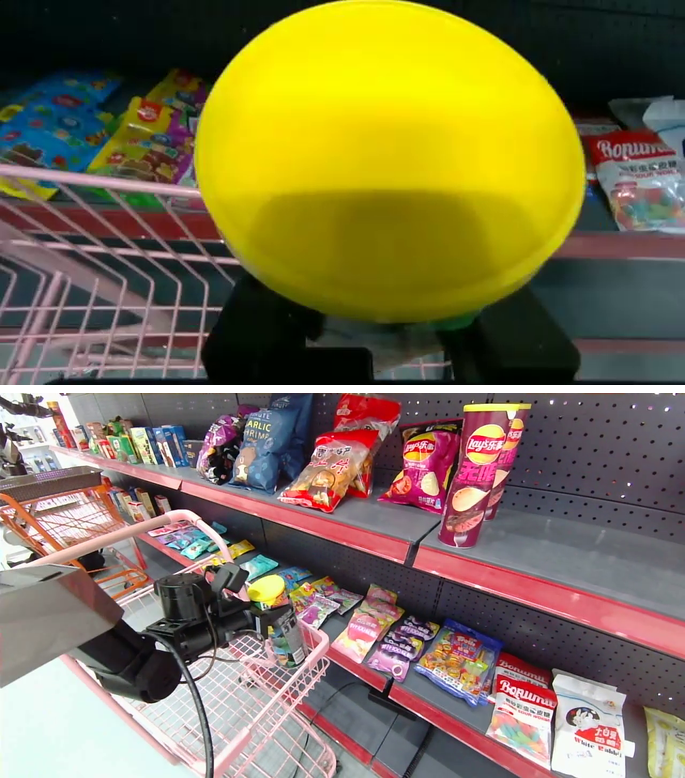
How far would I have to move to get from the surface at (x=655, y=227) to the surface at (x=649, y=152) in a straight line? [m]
approx 0.123 metres
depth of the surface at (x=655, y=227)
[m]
It's about 0.502 metres away.
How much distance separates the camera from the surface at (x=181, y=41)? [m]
I'd say 0.529 metres.
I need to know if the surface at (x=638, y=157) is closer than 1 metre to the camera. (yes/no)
yes
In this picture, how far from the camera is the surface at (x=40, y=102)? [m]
Maybe 0.501 metres.
